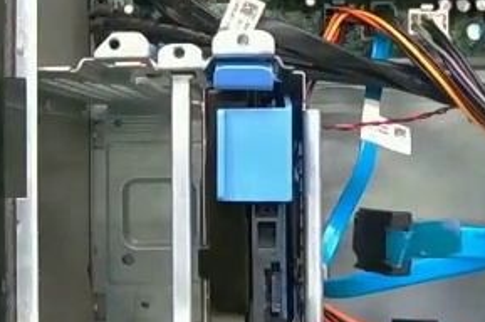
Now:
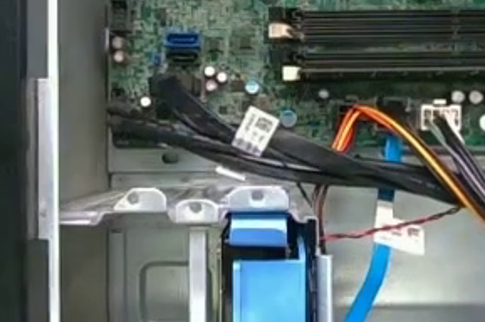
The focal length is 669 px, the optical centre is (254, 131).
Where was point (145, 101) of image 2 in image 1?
[128, 8]
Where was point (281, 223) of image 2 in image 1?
[267, 68]
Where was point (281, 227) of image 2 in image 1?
[267, 70]
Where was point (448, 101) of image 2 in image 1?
[436, 7]
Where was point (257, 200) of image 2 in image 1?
[243, 44]
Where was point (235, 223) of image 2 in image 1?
[220, 68]
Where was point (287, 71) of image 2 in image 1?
out of view
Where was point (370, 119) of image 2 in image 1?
[357, 21]
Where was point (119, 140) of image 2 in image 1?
hidden
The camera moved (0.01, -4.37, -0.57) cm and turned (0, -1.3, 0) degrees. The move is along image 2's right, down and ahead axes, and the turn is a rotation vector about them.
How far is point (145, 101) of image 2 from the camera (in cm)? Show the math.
In image 1: (128, 8)
Lens distortion: small
With the camera's turn undone = (128, 8) rotated by (0, 1.3, 0) degrees = (144, 8)
Disparity in y = 8 − 101 = -93 px
Pixels from centre = 8 − 131 = -123 px
Depth = (focal length × move down − pixels from centre × move ahead) ÷ disparity = (669 × (-4.37) − (-123) × (-0.57)) ÷ (-93) = (-2923.53 − 70.11) ÷ (-93) = -2993.64 ÷ (-93) = 32.2 cm
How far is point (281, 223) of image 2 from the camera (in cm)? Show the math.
In image 1: (267, 68)
Lens distortion: small
With the camera's turn undone = (267, 68) rotated by (0, 1.3, 0) degrees = (282, 68)
Disparity in y = 68 − 223 = -155 px
Pixels from centre = 68 − 131 = -63 px
Depth = (focal length × move down − pixels from centre × move ahead) ÷ disparity = (669 × (-4.37) − (-63) × (-0.57)) ÷ (-155) = (-2923.53 − 35.91) ÷ (-155) = -2959.44 ÷ (-155) = 19.1 cm
